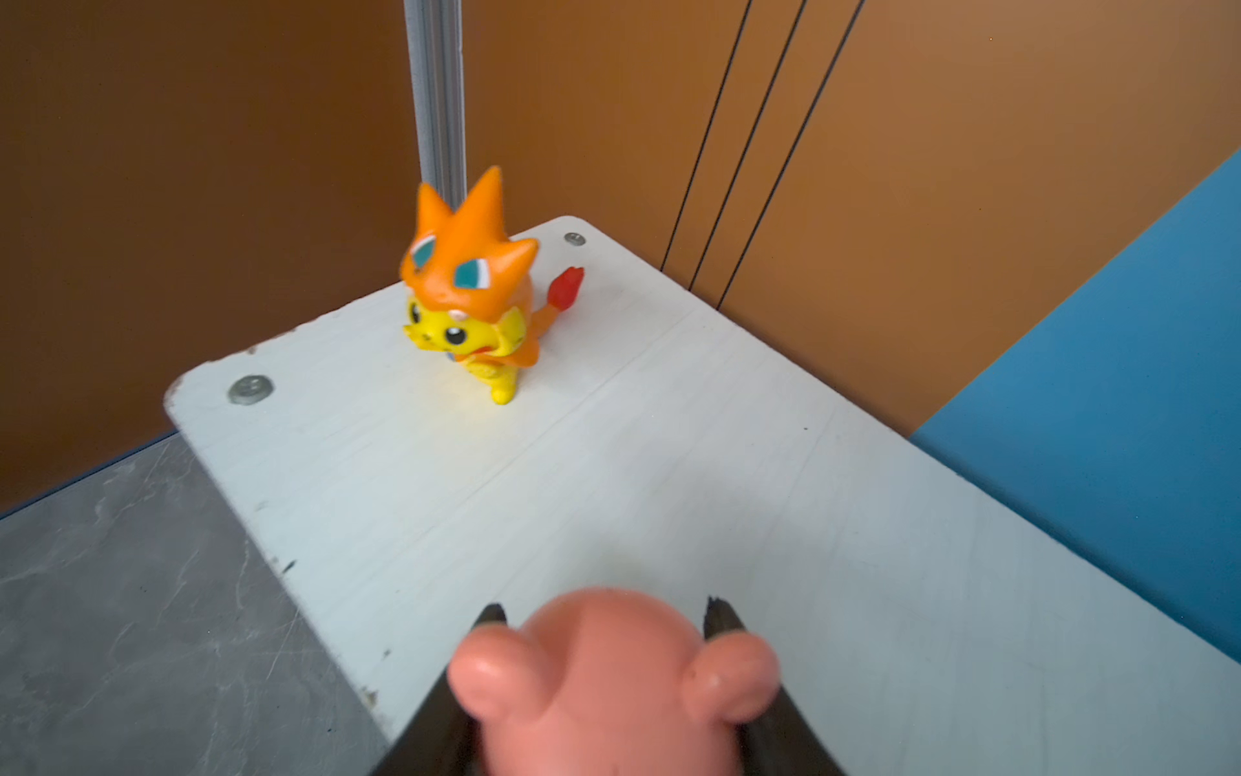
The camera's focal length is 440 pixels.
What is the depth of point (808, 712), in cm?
11.8
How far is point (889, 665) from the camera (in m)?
0.130
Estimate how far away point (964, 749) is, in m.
0.120
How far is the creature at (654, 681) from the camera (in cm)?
6.4
